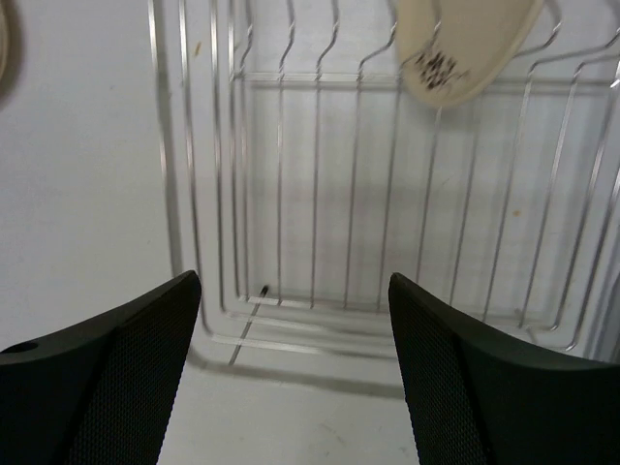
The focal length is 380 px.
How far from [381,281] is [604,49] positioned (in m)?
0.244

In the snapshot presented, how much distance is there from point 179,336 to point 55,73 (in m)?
0.346

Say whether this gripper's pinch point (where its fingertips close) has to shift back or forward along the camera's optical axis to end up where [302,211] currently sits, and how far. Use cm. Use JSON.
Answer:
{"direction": "forward", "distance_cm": 19.7}

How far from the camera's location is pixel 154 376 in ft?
0.345

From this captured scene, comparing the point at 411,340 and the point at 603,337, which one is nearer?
the point at 411,340

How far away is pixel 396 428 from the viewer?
39.9 cm

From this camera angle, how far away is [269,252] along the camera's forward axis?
36.3 cm

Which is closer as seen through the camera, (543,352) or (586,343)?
(543,352)

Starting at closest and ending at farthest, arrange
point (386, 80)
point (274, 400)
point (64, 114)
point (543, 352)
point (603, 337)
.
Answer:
point (543, 352), point (386, 80), point (603, 337), point (64, 114), point (274, 400)

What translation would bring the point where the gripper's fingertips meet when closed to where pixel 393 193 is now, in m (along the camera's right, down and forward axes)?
(0.078, -0.056, 0.178)

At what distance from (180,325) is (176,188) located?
10.24 inches

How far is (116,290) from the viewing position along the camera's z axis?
40.5cm

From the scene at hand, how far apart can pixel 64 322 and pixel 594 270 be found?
0.540 meters

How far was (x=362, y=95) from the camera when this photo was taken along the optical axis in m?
0.309

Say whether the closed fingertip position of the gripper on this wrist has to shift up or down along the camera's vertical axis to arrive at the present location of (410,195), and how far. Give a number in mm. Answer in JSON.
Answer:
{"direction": "up", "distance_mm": 54}

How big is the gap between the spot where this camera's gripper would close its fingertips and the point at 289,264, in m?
0.215

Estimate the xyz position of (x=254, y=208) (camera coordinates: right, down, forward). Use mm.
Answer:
(-52, -28, 353)

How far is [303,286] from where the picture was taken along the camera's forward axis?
1.206 ft

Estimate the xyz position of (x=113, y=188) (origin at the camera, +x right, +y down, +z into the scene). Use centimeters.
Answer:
(-19.3, -4.9, 37.1)

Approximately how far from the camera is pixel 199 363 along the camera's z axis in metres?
0.278

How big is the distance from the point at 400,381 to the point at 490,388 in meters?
0.342

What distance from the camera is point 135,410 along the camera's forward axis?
0.094 metres

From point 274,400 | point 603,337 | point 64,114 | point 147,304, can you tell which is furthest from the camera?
point 274,400

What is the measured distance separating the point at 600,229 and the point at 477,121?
0.136 m

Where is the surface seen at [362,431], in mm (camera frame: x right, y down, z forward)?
(57, 209, 407)

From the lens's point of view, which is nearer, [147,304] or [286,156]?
[147,304]

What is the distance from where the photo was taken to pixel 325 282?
363 mm
